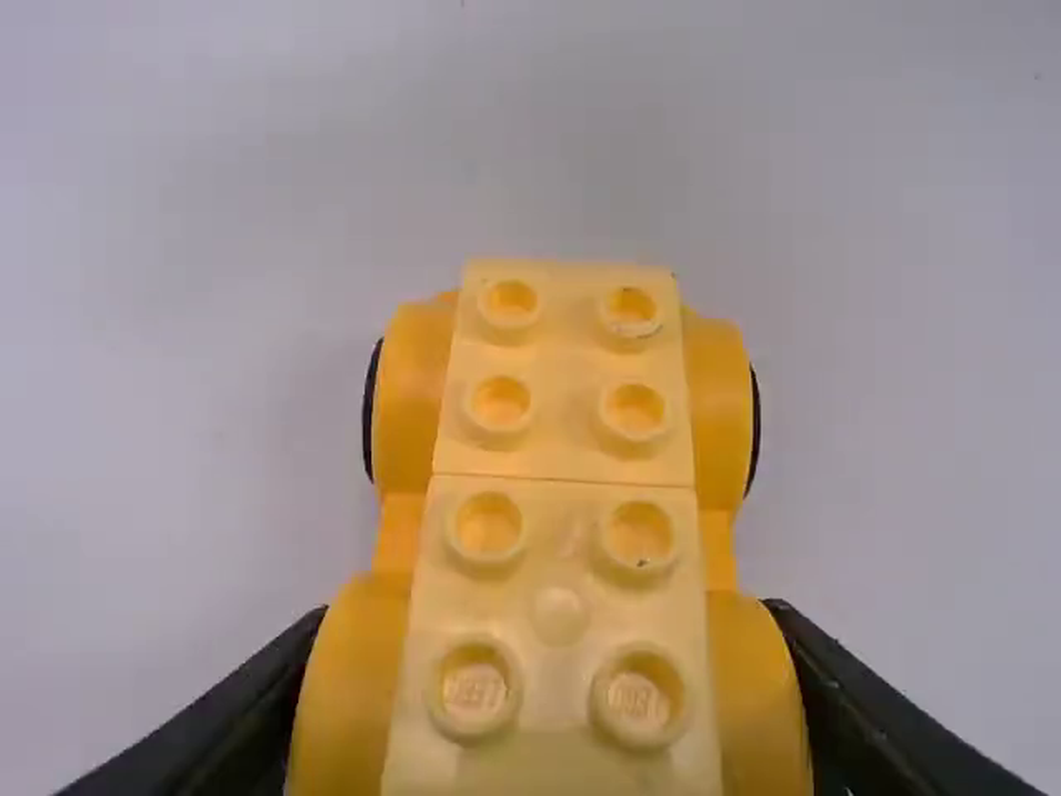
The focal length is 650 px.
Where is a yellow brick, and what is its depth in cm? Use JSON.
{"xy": [566, 380], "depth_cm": 8.0}
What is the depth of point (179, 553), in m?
0.12
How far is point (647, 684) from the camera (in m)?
0.06
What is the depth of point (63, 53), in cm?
21.4
